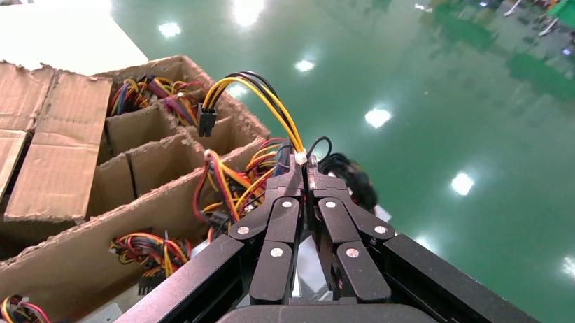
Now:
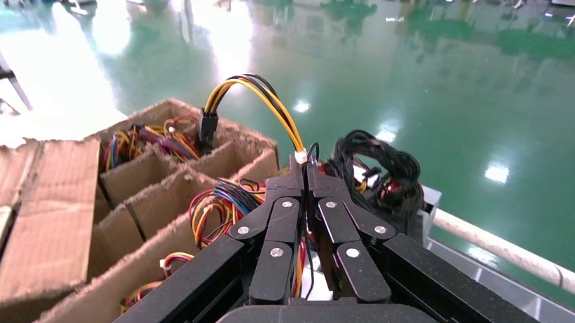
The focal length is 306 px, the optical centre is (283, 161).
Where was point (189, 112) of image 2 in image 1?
[199, 76]
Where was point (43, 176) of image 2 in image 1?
[55, 108]
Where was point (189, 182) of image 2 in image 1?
[185, 146]
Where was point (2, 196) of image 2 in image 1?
[18, 119]
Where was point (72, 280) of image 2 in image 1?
[74, 213]
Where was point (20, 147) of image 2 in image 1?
[36, 71]
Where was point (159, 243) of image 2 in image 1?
[151, 200]
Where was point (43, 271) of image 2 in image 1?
[50, 200]
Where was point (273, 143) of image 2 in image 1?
[266, 133]
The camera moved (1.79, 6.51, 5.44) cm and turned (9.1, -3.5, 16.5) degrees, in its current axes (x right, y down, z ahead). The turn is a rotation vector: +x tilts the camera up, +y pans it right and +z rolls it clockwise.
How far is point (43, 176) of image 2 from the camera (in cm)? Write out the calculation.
Same point in image 1: (55, 108)
Lens distortion: small
Corrected for the turn = (55, 108) rotated by (-9.1, 3.5, -16.5) degrees = (84, 219)
Parallax in y = 219 − 176 = 43 px
Pixels from centre = 219 − 161 = 58 px
Depth = (focal length × move down − pixels from centre × move ahead) ÷ parallax = (306 × 6.51 − 58 × 5.44) ÷ 43 = (1992.06 − 315.52) ÷ 43 = 1676.54 ÷ 43 = 39.0 cm
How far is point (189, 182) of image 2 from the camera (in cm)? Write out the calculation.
Same point in image 1: (185, 146)
Lens distortion: small
Corrected for the turn = (185, 146) rotated by (-9.1, 3.5, -16.5) degrees = (211, 220)
Parallax in y = 220 − 182 = 38 px
Pixels from centre = 220 − 161 = 59 px
Depth = (focal length × move down − pixels from centre × move ahead) ÷ parallax = (306 × 6.51 − 59 × 5.44) ÷ 38 = (1992.06 − 320.96) ÷ 38 = 1671.1 ÷ 38 = 44.0 cm
